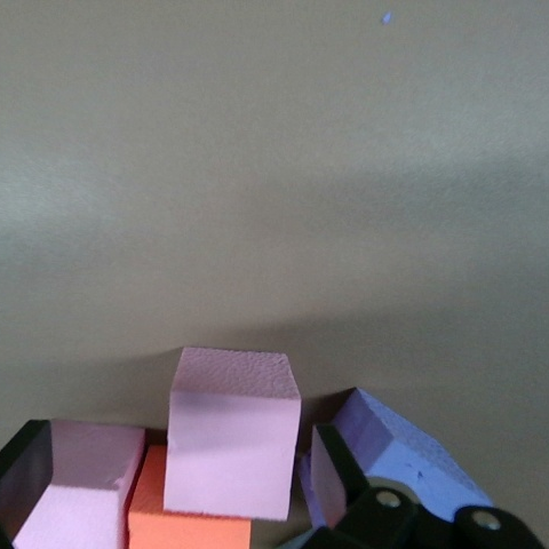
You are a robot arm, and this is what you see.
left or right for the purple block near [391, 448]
right

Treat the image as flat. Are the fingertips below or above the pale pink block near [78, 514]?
In the image, the fingertips are above the pale pink block near [78, 514].

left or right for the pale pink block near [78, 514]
left

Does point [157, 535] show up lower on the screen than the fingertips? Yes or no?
Yes.

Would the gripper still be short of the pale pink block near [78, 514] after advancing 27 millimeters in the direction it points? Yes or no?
Yes

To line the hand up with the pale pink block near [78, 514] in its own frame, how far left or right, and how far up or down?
Go 5.3 centimeters to the left and 5.4 centimeters down.

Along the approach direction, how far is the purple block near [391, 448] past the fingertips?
3.6 centimeters from the fingertips.

